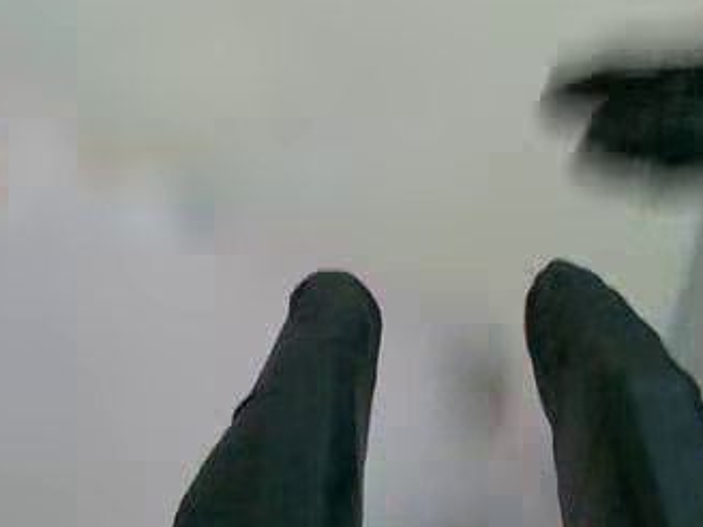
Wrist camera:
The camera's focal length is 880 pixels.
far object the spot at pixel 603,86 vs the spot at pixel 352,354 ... the spot at pixel 603,86
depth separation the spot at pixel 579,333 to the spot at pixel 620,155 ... 188 millimeters
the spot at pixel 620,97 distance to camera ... 282 millimeters
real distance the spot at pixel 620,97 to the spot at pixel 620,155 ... 21 millimeters
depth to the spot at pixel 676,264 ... 472 millimeters
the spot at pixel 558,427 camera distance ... 85 millimeters
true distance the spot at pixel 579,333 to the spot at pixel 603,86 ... 219 millimeters
